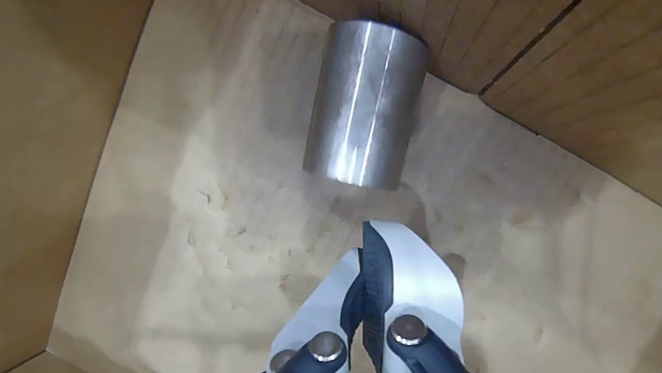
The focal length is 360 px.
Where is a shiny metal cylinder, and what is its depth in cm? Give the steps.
Position in the image: (367, 112)
Edge pixels: (348, 184), (383, 23)
Size in the image = sqrt((383 - 348)**2 + (184 - 23)**2) = 165 px
Actual size ~ 5.3 cm
Distance = focal length * actual size / size in the image = 360 * 5.3 / 165 = 11.6 cm
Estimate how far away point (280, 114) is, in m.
0.161
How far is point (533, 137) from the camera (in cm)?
15.0
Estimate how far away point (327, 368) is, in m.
0.081
